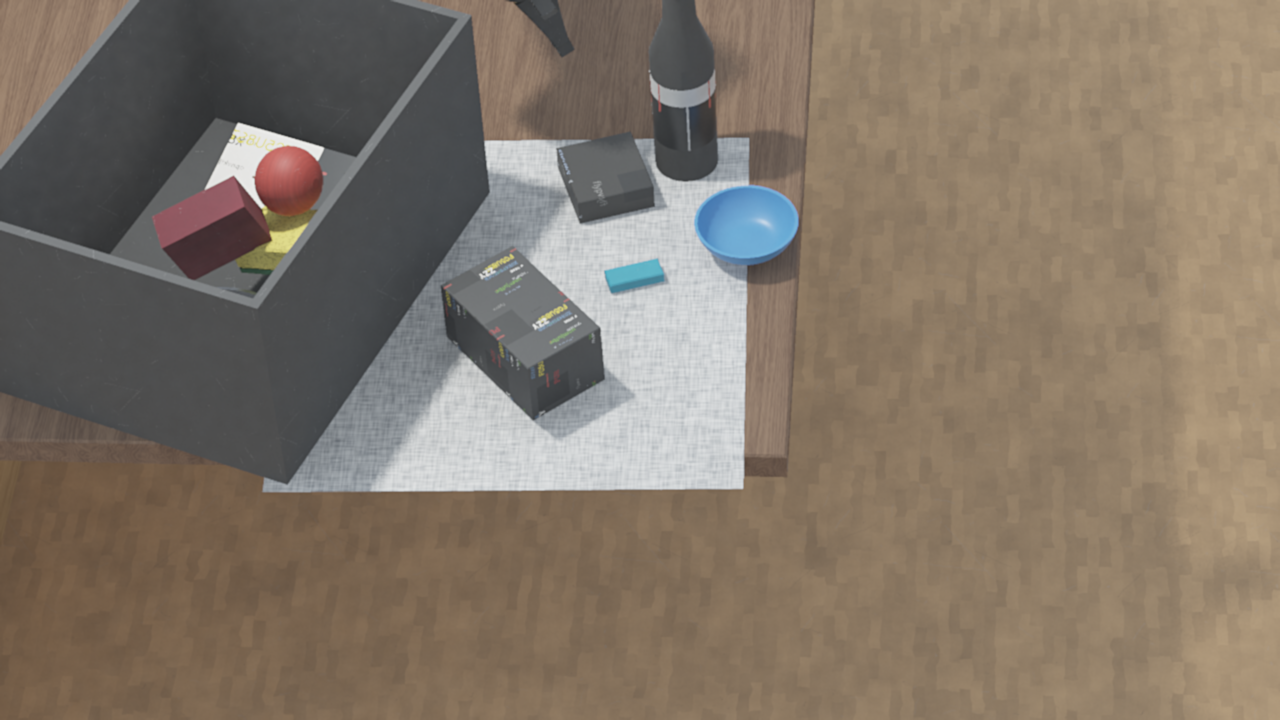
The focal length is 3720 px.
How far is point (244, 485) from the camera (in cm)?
416.7
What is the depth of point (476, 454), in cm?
327.2
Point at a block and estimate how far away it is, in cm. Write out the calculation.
Location: (212, 228)
Endpoints: (165, 251), (258, 205)
Apparent size = sqrt((258 - 165)**2 + (251 - 205)**2) = 104 px
True size ~ 9.3 cm
Distance = focal length * true size / apparent size = 3720 * 9.3 / 104 = 332.7 cm
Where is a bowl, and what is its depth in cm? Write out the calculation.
Location: (746, 224)
Endpoints: (694, 225), (797, 225)
Apparent size = 797 - 694 = 103 px
True size ~ 9.5 cm
Distance = focal length * true size / apparent size = 3720 * 9.5 / 103 = 343.1 cm
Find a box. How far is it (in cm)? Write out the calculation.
Location: (605, 177)
Endpoints: (565, 186), (645, 168)
Apparent size = sqrt((645 - 565)**2 + (186 - 168)**2) = 82 px
True size ~ 7.7 cm
Distance = focal length * true size / apparent size = 3720 * 7.7 / 82 = 349.3 cm
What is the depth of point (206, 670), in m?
3.984
